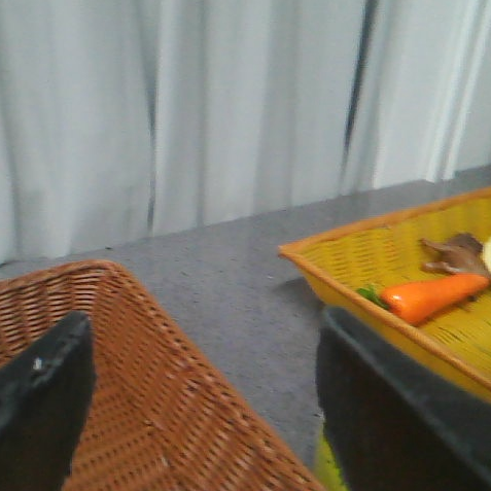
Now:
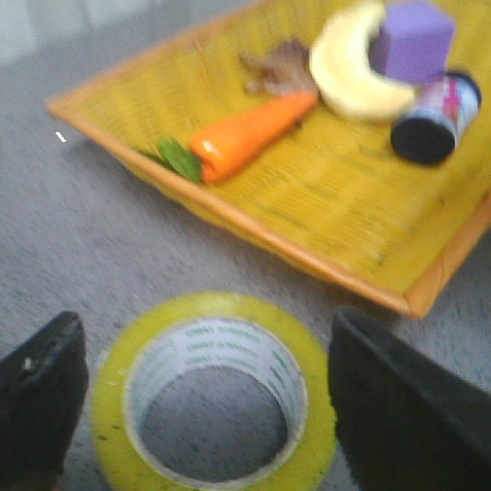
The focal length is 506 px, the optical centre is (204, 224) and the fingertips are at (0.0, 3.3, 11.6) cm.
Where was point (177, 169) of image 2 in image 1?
[377, 303]
